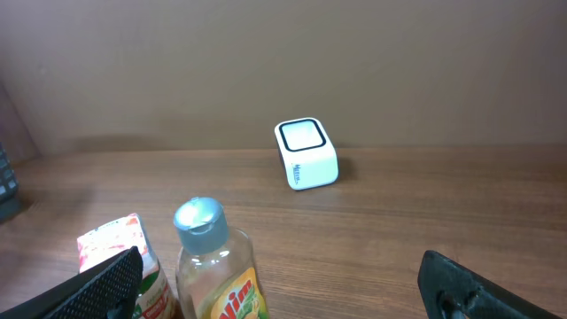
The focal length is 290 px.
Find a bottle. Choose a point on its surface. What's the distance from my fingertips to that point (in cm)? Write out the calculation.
Where the fingertips would meet: at (279, 264), depth ≈ 9.5 cm
Bottle: at (219, 288), depth ≈ 18.6 cm
Forward = object depth - fingertip depth = 18.6 - 9.5 = 9.1 cm
Right of the fingertips ≈ -4.0 cm
Down from the fingertips ≈ 4.9 cm
Straight-line distance = √(forward² + right² + down²) = √(9.1² + (-4.0)² + 4.9²) = 11.1 cm
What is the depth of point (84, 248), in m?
0.25
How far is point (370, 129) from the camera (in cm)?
60.0
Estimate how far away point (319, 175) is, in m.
0.49
